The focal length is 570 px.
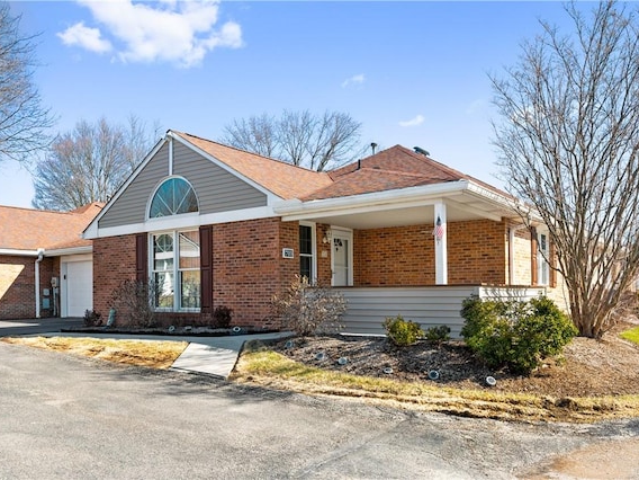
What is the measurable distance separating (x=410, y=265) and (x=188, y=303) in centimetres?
586

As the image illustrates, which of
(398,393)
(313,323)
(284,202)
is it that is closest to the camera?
(398,393)

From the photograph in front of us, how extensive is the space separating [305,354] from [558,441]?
4.63m

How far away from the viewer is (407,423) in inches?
245

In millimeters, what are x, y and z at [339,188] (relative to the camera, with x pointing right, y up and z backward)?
(449, 1172, -13011)

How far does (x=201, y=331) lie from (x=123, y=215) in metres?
5.09

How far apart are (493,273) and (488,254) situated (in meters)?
0.48

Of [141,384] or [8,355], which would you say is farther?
[8,355]

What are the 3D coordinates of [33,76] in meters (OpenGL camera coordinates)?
(-8.92, 5.10, -17.53)

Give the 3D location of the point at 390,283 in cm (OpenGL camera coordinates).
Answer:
(192, -116, -1529)

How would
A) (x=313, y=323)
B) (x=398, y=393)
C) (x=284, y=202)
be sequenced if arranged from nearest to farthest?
(x=398, y=393), (x=313, y=323), (x=284, y=202)

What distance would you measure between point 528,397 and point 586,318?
469 cm

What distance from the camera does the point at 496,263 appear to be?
13.8 metres

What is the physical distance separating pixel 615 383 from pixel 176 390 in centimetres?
622

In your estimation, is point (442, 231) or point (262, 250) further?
point (262, 250)

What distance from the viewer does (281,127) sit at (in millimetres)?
41640

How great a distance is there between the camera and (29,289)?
70.6ft

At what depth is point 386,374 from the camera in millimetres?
8255

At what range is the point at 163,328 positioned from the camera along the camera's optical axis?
1442cm

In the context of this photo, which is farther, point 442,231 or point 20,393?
point 442,231

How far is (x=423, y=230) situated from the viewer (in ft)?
48.8

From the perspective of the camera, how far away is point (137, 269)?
606 inches

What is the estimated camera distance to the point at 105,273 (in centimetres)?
1641
